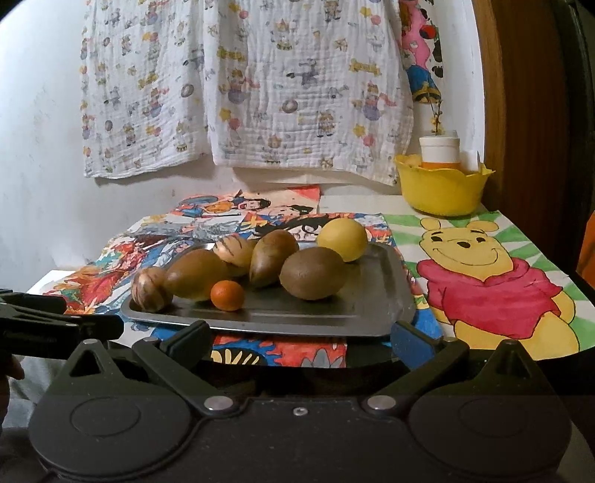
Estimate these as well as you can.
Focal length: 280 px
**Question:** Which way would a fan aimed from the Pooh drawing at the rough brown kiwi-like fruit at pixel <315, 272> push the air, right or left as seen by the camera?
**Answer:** left

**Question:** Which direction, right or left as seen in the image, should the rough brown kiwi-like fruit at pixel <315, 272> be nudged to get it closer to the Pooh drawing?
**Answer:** right

